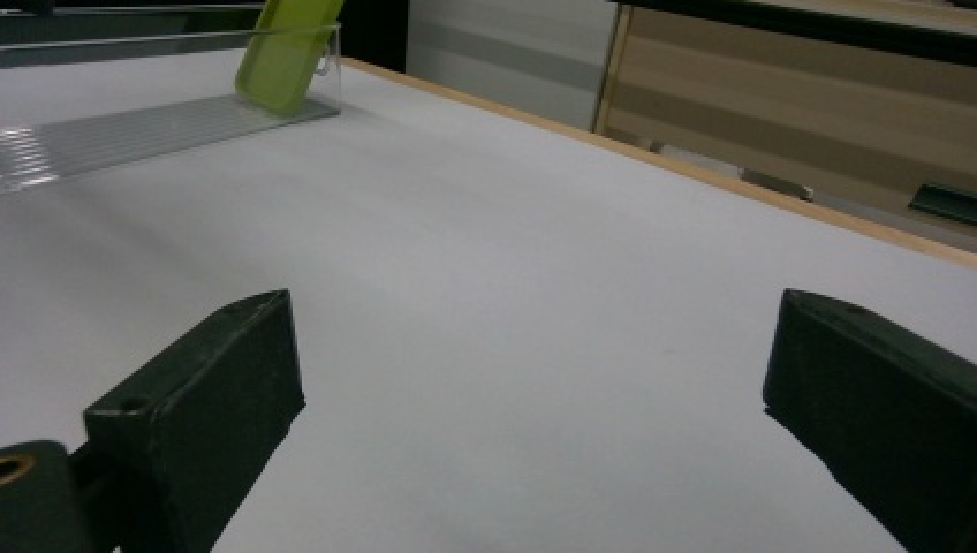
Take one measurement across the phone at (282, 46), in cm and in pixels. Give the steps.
Physical size ≈ 5.6 cm
Edges: (252, 34), (318, 60)
Apparent size = √((318 - 252)² + (60 - 34)²) = 71 px
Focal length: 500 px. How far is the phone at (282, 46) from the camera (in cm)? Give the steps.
Depth = focal length × physical size / apparent size = 500 × 5.6 / 71 = 39.4 cm
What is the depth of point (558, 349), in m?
0.22
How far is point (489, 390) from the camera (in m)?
0.20
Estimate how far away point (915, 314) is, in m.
0.27
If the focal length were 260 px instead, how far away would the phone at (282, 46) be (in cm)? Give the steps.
Depth = focal length × physical size / apparent size = 260 × 5.6 / 71 = 20.5 cm
